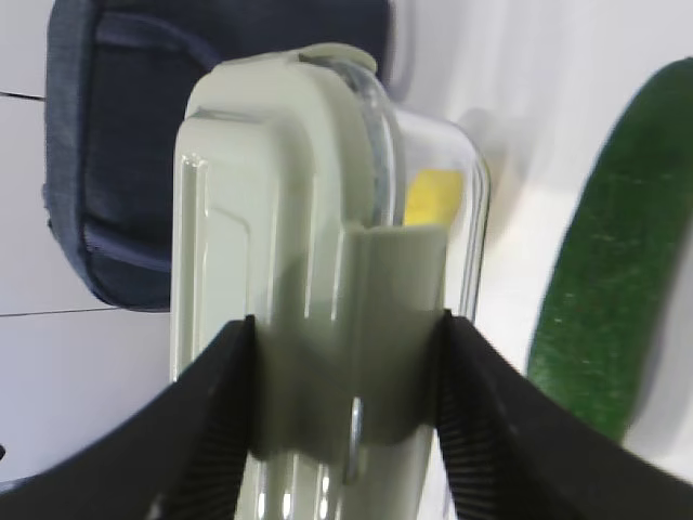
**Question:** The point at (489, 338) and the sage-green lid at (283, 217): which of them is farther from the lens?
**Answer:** point at (489, 338)

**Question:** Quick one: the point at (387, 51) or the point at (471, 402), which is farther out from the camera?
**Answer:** point at (387, 51)

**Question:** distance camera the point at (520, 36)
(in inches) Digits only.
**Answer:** 11.3

